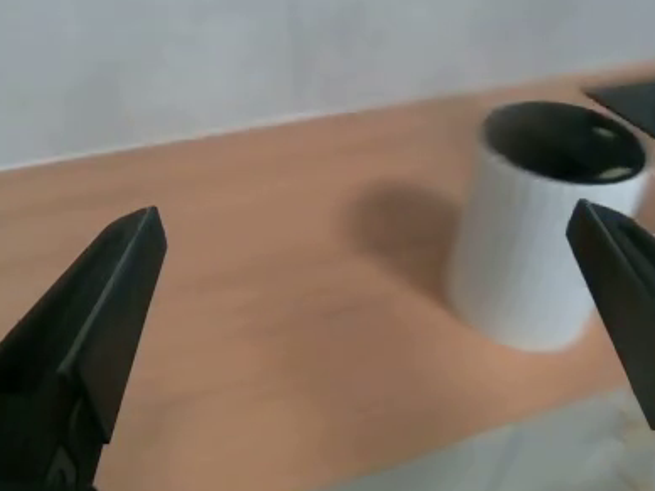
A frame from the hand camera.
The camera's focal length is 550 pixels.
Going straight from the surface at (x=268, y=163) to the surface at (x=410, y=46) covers 31.4 cm.
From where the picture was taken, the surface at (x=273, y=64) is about 82.9 cm away.
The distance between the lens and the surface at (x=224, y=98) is 83.6 cm.
